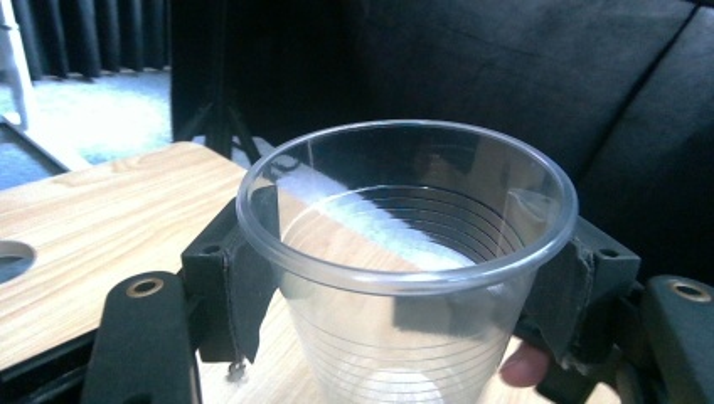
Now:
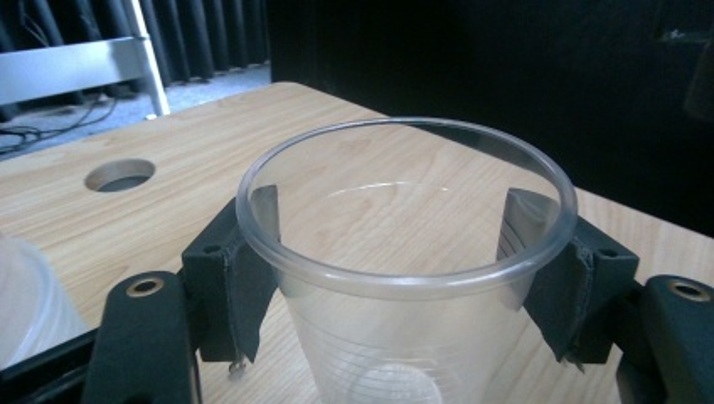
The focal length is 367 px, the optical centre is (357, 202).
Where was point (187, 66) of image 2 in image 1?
[66, 60]
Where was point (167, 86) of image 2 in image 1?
[37, 80]
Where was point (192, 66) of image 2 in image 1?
[72, 61]
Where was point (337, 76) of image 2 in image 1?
[243, 103]
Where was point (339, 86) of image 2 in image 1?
[244, 112]
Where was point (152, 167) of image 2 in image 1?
[31, 252]
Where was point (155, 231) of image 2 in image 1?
[35, 341]
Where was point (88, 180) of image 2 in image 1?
out of view
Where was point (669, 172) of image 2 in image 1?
hidden
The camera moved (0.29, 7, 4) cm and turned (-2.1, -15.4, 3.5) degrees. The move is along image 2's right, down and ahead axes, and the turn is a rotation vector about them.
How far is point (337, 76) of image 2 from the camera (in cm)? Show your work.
Match in image 1: (243, 103)
Lens distortion: small
Without the rotation = (243, 103) rotated by (2.1, 15.4, -3.5) degrees = (339, 97)
Parallax in y = 97 − 76 = 21 px
Pixels from centre = 97 − 202 = -105 px
Depth = (focal length × move down − pixels from centre × move ahead) / parallax = (367 × 7 − (-105) × 4) / 21 = (2569 − (-420)) / 21 = 2989 / 21 = 142.3 cm
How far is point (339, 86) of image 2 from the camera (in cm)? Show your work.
Match in image 1: (244, 112)
Lens distortion: small
Without the rotation = (244, 112) rotated by (2.1, 15.4, -3.5) degrees = (340, 106)
Parallax in y = 106 − 86 = 20 px
Pixels from centre = 106 − 202 = -96 px
Depth = (focal length × move down − pixels from centre × move ahead) / parallax = (367 × 7 − (-96) × 4) / 20 = (2569 − (-384)) / 20 = 2953 / 20 = 147.7 cm
